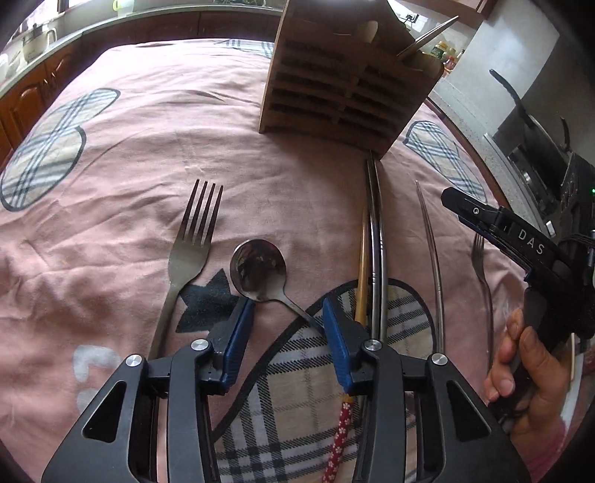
The surface at (207, 163) sits deeper in the scene than the steel spoon @ (259, 269), by 1.2 inches.
Along the camera's viewing axis, the surface at (317, 168) is 7.5 inches out.
The camera is separated from the large fork @ (193, 242) by 5.2 inches.
